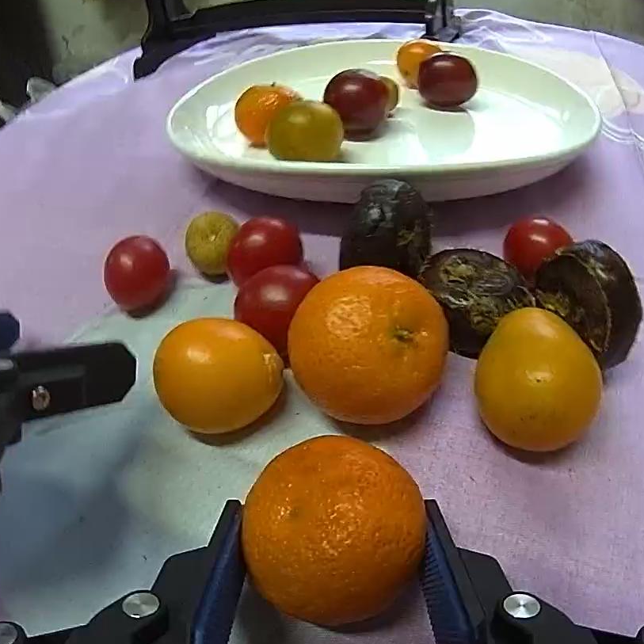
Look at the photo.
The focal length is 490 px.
Q1. Is the mandarin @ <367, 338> found to the left or right of the white plate @ <526, 123> in this wrist-cam image?
A1. Left.

Q2. The mandarin is the goal; which way does the white plate @ <526, 123> move relative to the camera: farther or closer?
A2. Closer.

Q3. Direction in the image for moving the orange tomato @ <257, 105> to the mandarin? Answer up or down.
A3. Down.

